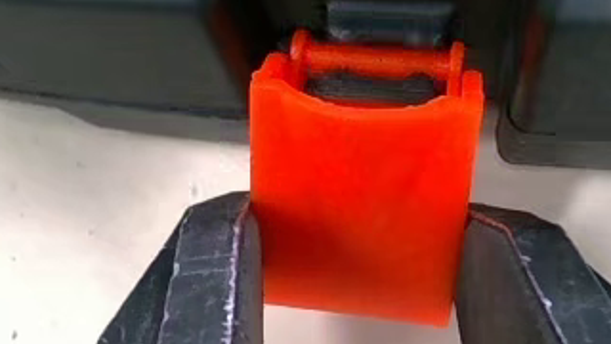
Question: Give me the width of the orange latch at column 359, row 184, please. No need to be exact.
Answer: Somewhere near 3 cm.

